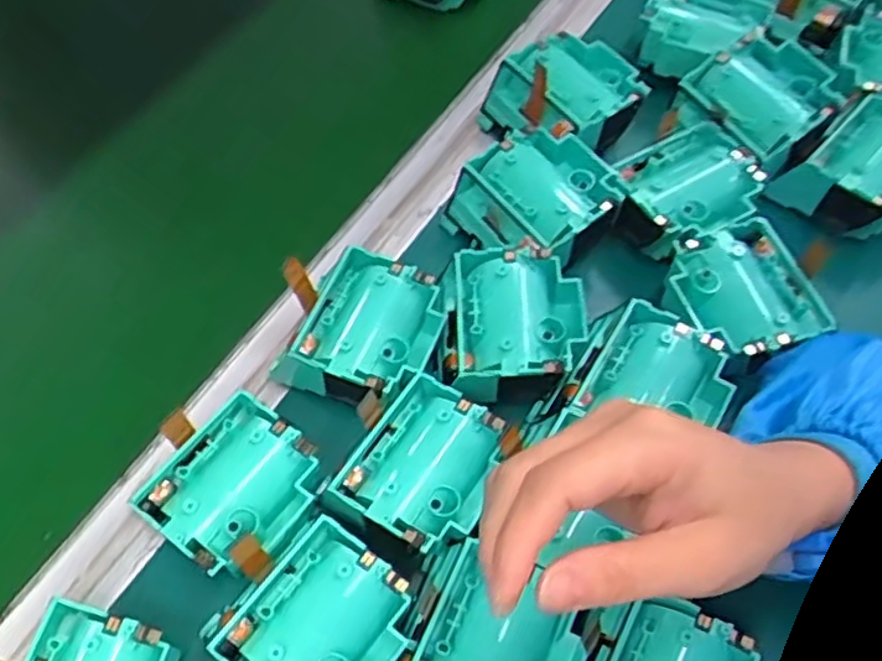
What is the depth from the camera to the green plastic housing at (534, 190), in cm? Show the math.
Edge pixels: (576, 136), (478, 246)
Physical size across the view: about 8.6 cm
Size in the image = sqrt((576 - 478)^2 + (246 - 136)^2) = 147 px
Focal length: about 780 px
Distance from the camera = focal length * physical size / size in the image = 780 * 8.6 / 147 = 45.6 cm
